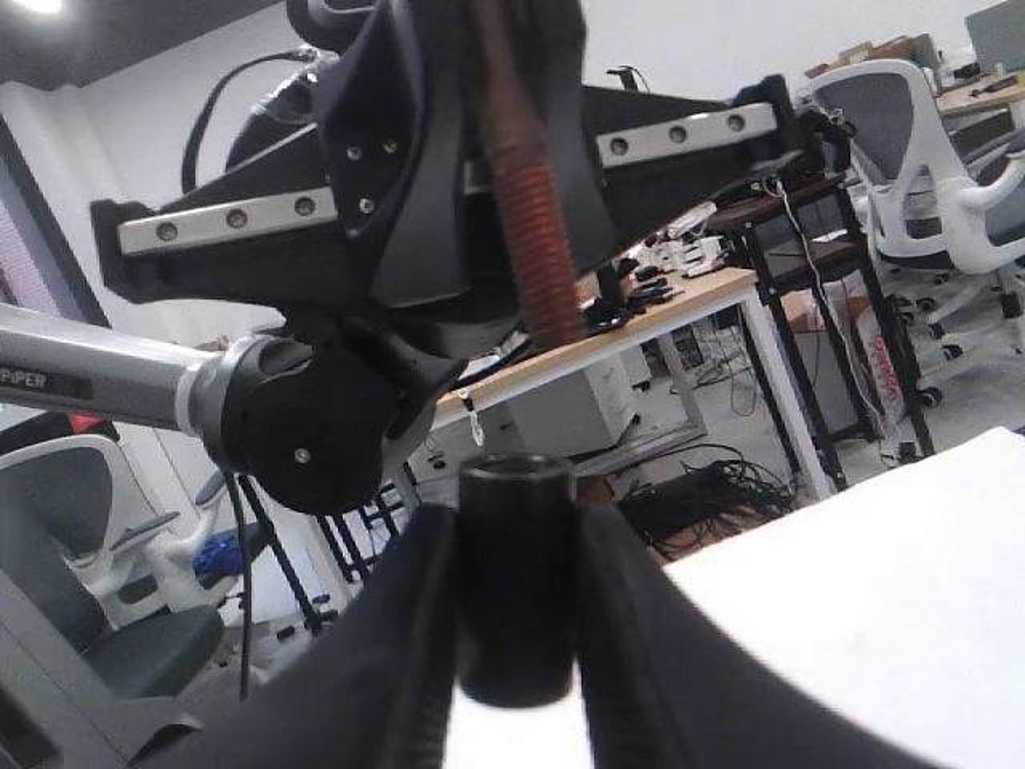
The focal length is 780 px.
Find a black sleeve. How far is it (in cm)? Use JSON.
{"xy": [513, 595], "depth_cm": 10.8}
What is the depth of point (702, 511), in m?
1.946
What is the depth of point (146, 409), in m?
0.317
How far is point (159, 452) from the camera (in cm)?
228.5
